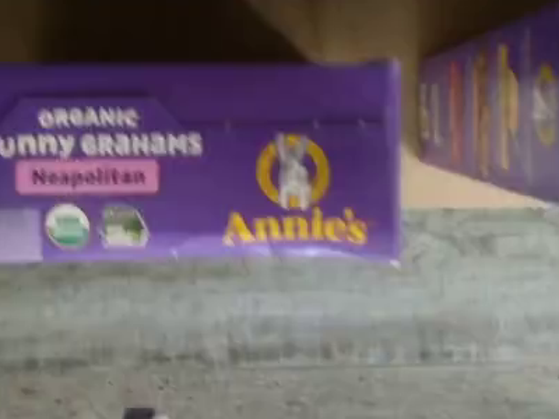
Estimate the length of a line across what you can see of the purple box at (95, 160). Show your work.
Real span ≈ 4.3 cm
Endpoints: (95, 67), (95, 260)
Span in the image = 260 − 67 = 193 px
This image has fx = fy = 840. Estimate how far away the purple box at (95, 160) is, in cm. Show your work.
Depth = focal length × real span / span in the image = 840 × 4.3 / 193 = 18.7 cm
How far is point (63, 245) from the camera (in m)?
0.186
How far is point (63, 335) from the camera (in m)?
0.460
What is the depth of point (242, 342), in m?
0.452
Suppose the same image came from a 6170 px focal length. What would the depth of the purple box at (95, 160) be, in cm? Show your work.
Depth = focal length × real span / span in the image = 6170 × 4.3 / 193 = 137.5 cm
